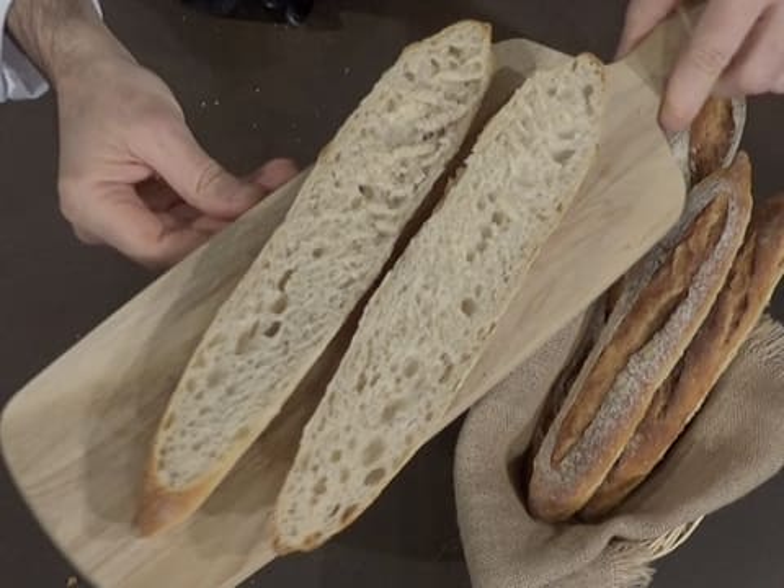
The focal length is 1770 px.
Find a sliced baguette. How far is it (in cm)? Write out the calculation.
Pixel: (314, 267)
Edges: (142, 531), (476, 26)
Size in the image = √((476 − 142)² + (531 − 26)²) = 605 px
Real size ≈ 31.0 cm
Depth = focal length × real size / size in the image = 1770 × 31.0 / 605 = 90.7 cm
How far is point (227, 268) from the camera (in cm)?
92.9
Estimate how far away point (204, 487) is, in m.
0.875
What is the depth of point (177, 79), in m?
1.207
